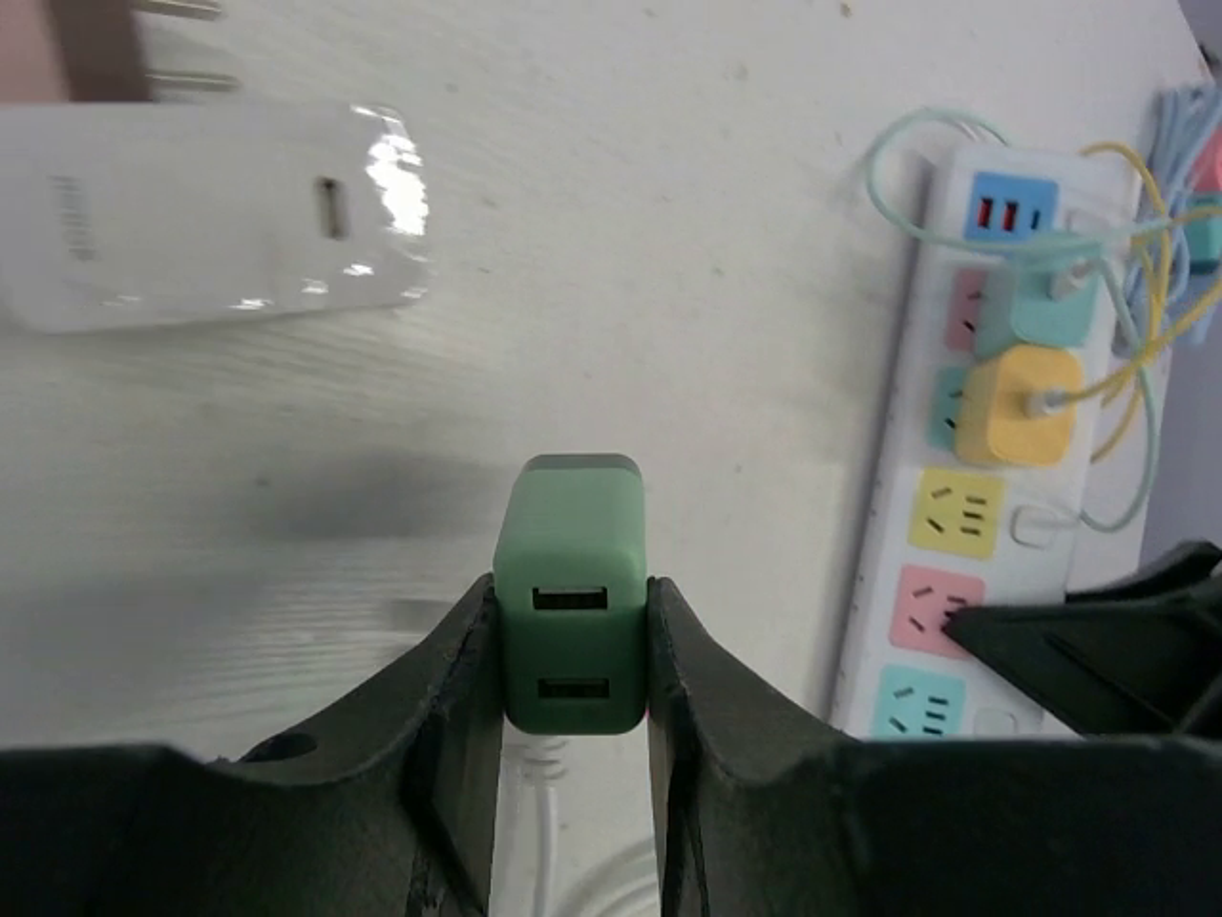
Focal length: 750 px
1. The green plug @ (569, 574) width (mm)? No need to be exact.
roughly 25 mm
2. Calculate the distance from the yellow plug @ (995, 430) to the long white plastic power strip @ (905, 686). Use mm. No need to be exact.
roughly 110 mm
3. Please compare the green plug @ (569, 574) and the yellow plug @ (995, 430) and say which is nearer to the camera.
the green plug
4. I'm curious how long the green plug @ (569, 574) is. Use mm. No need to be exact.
roughly 53 mm
